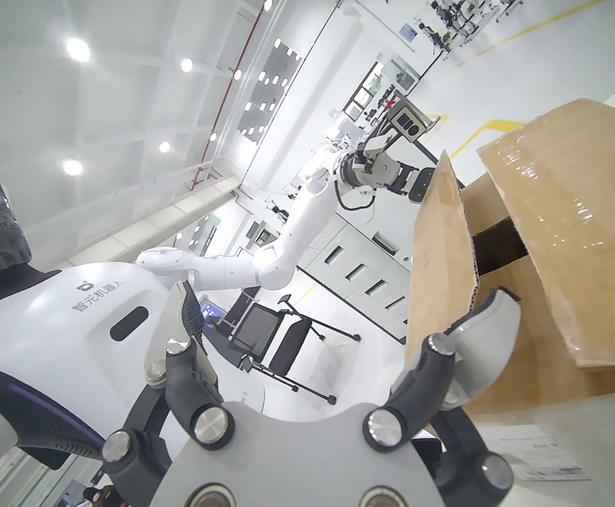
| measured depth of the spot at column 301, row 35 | 389.5 cm |
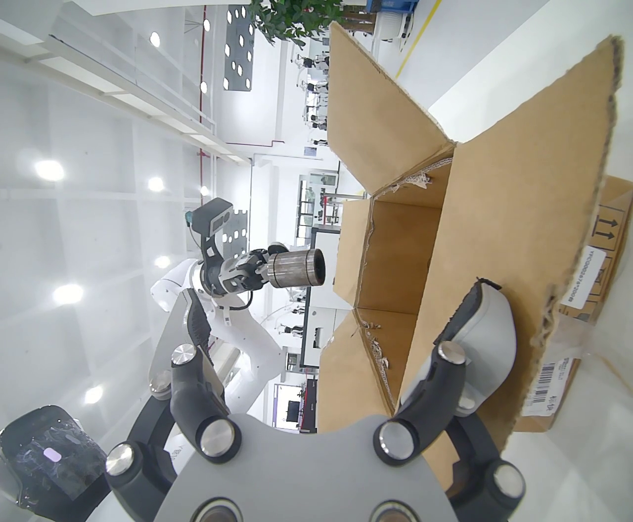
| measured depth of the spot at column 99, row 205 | 320.4 cm |
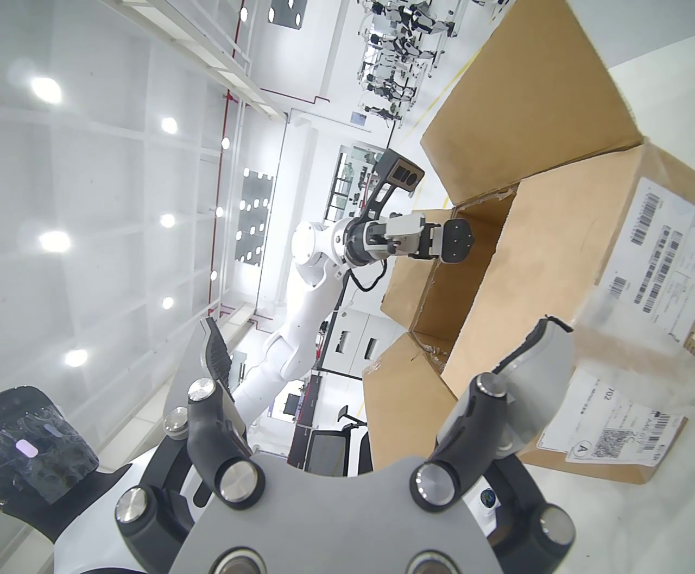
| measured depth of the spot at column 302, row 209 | 512.0 cm |
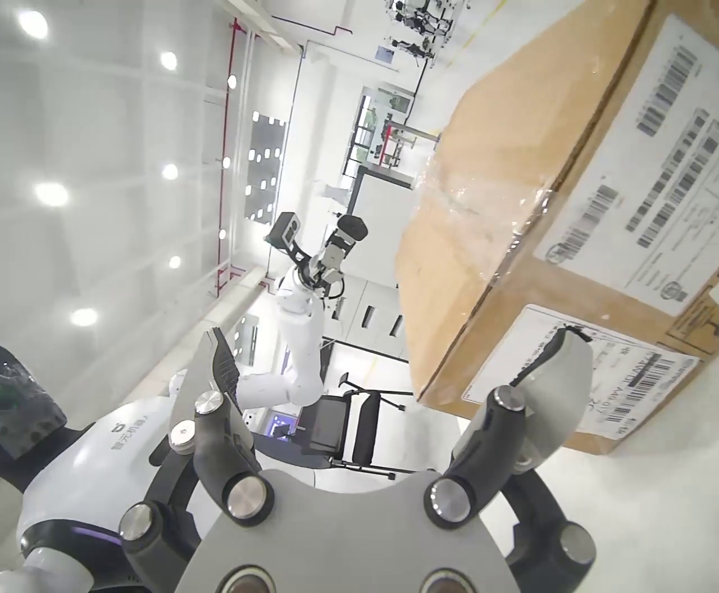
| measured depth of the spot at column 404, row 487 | 6.2 cm |
